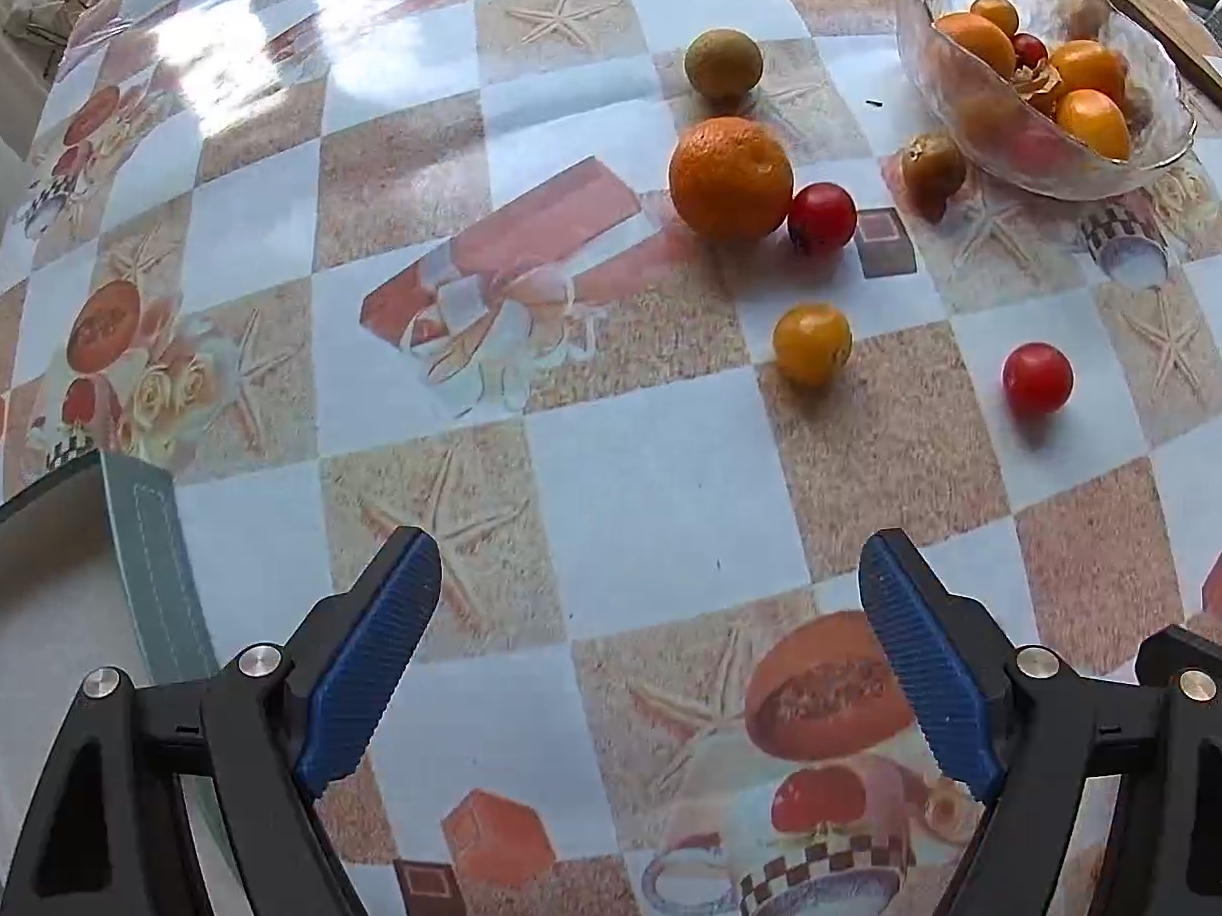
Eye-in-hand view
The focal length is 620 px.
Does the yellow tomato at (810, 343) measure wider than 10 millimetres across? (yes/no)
yes
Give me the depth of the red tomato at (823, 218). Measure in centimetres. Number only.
17
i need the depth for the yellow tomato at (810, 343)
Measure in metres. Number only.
0.16
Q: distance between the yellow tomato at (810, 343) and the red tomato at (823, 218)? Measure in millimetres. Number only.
40
